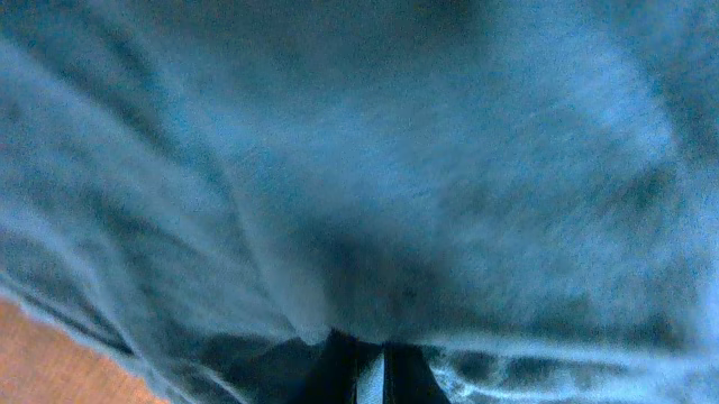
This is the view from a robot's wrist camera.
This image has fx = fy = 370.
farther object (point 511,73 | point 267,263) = Point 267,263
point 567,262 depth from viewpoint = 0.089 meters
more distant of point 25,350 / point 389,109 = Point 25,350
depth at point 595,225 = 0.086 meters
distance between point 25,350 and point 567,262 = 0.180 meters
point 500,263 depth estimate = 0.091 meters
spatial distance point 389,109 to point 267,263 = 0.052 meters
